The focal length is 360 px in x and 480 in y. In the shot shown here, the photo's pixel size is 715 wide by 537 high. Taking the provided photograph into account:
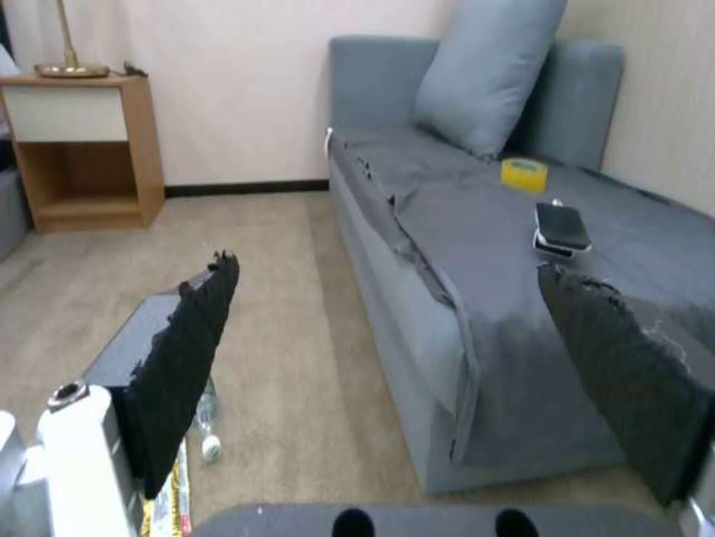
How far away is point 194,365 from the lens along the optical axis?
0.291ft

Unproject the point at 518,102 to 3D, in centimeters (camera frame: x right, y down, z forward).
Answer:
(51.0, -39.9, 115.0)

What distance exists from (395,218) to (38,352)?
0.933 metres

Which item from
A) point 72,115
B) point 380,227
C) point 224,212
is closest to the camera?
point 380,227

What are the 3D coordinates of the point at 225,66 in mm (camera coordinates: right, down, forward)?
(-622, -710, 1686)

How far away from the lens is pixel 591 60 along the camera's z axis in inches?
41.81

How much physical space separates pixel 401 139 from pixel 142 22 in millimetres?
1208

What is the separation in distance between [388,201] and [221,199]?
4.071 feet

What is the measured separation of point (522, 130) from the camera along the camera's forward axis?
128.5 cm

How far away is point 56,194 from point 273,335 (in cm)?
120.3

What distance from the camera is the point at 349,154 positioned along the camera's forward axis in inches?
46.49

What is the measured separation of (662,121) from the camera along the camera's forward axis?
3.173 ft

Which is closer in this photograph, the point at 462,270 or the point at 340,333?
the point at 462,270

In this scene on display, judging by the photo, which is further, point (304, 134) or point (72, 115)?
point (304, 134)

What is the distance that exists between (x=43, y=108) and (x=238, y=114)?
0.731 m

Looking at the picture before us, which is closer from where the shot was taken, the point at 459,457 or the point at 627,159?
the point at 459,457

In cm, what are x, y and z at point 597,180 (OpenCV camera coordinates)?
(68.3, -19.1, 102.6)

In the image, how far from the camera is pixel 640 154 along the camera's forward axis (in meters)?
1.028

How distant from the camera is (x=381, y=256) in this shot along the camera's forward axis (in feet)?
2.490

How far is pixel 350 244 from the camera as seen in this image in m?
1.222

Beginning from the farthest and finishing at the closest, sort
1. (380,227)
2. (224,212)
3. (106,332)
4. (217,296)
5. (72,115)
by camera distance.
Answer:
(224,212)
(72,115)
(106,332)
(380,227)
(217,296)

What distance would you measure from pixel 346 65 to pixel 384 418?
1274 millimetres

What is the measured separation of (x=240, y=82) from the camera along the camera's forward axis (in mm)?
1718
